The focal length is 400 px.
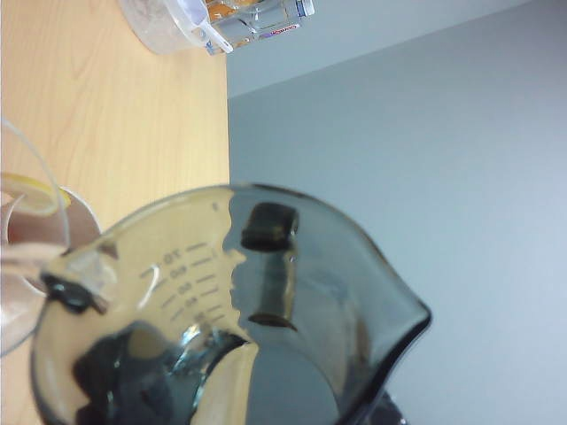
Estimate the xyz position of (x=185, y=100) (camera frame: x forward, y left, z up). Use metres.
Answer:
(0.687, 0.175, 0.189)

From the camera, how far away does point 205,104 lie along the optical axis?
2.535 feet

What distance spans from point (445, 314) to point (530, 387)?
12.68 inches

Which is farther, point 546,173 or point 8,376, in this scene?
point 546,173

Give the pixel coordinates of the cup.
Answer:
(231, 310)

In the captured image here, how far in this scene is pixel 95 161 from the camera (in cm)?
43.4

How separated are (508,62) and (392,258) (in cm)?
107.6

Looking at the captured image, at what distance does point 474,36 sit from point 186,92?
5.935ft

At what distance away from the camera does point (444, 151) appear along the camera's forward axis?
1.746 metres

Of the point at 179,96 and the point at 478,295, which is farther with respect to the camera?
the point at 478,295

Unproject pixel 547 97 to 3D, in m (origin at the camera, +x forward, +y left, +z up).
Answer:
(1.696, -1.085, 0.476)

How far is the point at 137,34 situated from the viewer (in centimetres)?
57.9

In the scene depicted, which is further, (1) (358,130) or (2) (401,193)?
(1) (358,130)

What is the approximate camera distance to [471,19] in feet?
6.694

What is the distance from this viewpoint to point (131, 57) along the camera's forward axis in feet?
1.812

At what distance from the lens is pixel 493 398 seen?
1.274m

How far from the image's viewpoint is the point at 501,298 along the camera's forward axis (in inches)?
55.09

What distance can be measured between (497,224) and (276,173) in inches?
39.79
